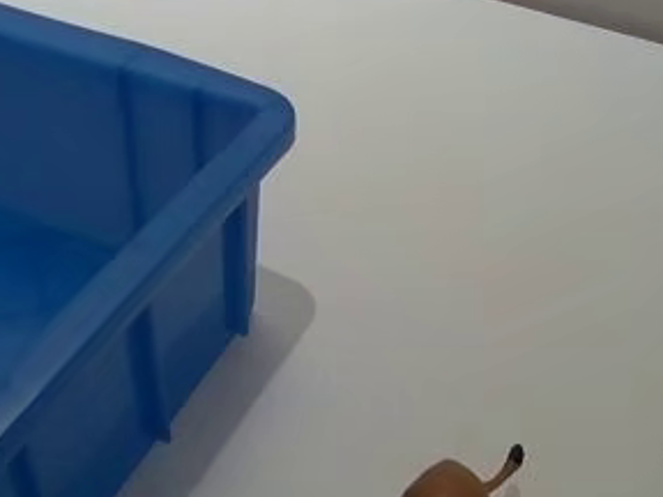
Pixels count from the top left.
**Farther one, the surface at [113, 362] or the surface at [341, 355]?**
surface at [341, 355]

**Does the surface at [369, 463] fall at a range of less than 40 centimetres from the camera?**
Yes

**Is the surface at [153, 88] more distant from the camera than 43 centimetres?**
No

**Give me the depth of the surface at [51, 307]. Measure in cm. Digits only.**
27.9

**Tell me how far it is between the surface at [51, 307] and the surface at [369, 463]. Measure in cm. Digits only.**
11.1

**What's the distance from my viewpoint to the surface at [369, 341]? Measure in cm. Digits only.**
28.0

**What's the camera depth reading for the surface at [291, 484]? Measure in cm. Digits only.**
23.6

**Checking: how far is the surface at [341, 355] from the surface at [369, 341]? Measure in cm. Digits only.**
1.1

